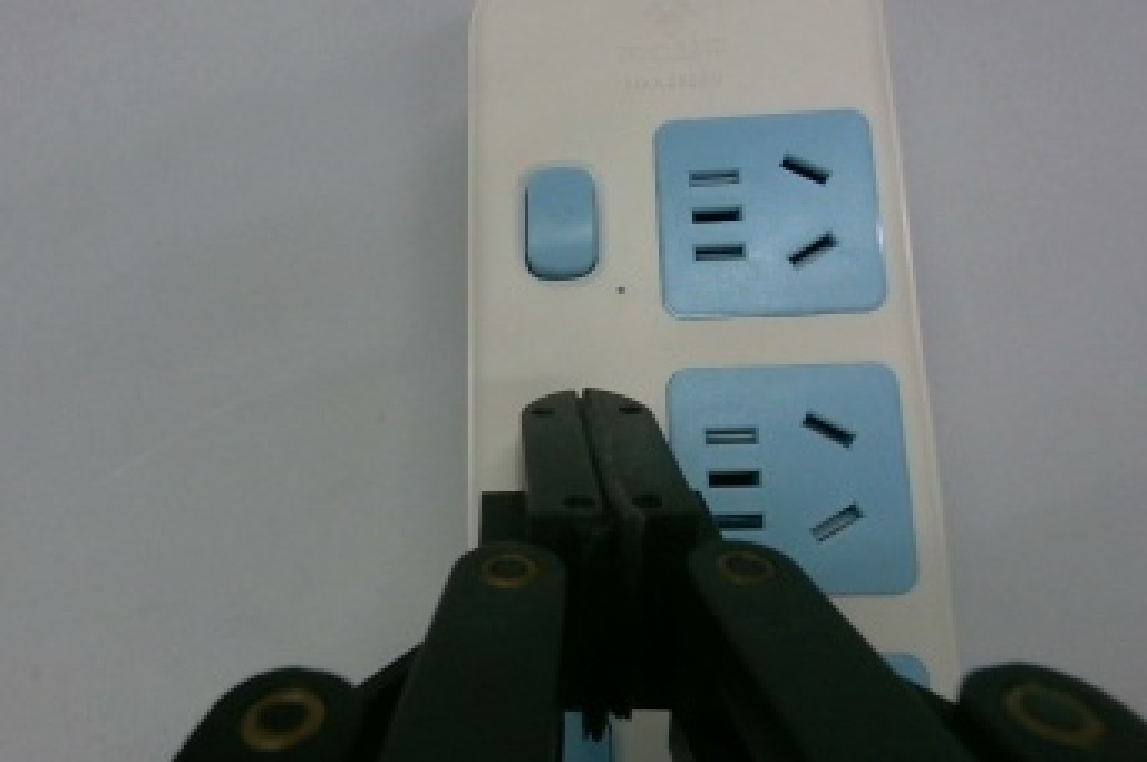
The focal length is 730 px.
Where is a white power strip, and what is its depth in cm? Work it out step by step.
Position in the image: (683, 302)
Endpoints: (473, 345), (917, 345)
Span in the image = 917 - 473 = 444 px
True span ≈ 6.8 cm
Distance from the camera = focal length * true span / span in the image = 730 * 6.8 / 444 = 11.2 cm
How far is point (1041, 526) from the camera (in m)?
0.130
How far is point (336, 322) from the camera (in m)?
0.151
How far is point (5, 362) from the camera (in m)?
0.158
